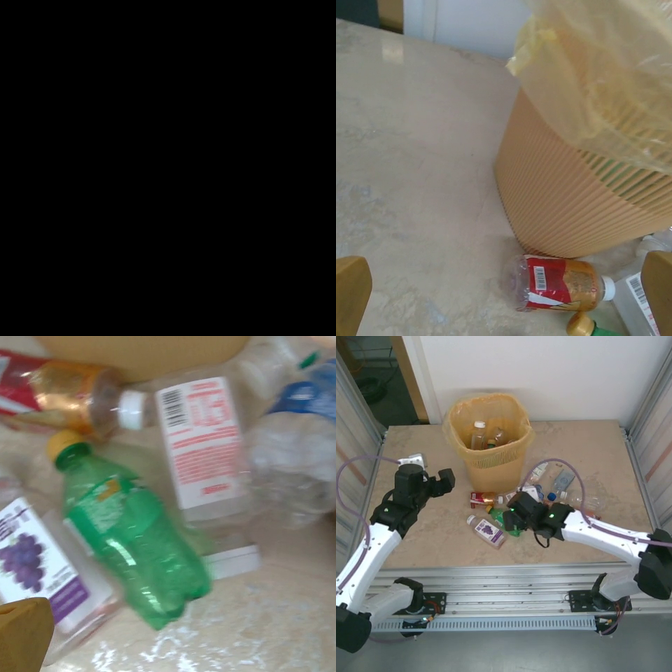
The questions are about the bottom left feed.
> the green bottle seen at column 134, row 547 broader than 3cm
yes
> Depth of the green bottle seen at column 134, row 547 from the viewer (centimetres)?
18.1
